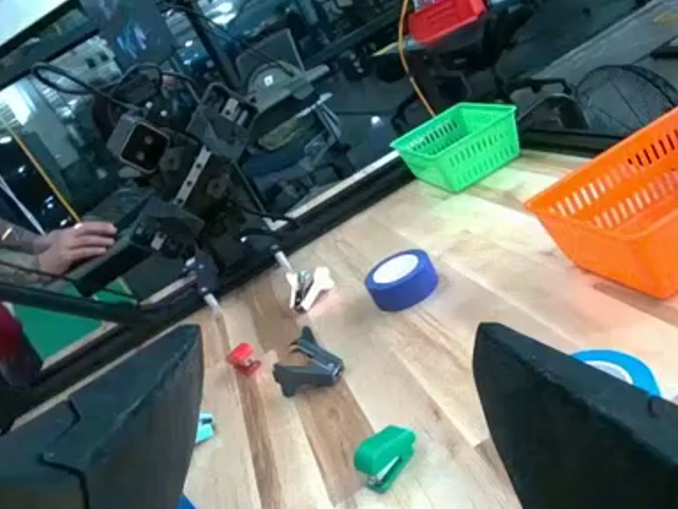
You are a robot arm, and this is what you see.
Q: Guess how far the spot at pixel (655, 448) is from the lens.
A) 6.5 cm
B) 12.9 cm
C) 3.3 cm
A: A) 6.5 cm
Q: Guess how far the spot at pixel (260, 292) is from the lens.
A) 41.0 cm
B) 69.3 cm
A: B) 69.3 cm
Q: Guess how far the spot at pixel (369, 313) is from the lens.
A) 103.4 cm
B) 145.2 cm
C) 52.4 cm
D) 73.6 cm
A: C) 52.4 cm
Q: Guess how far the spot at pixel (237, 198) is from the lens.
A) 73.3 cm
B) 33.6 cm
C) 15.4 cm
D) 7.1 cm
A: A) 73.3 cm
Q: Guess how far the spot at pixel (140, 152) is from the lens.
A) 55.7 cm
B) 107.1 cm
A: A) 55.7 cm
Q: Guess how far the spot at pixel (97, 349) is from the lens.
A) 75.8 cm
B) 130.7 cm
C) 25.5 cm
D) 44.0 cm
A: A) 75.8 cm
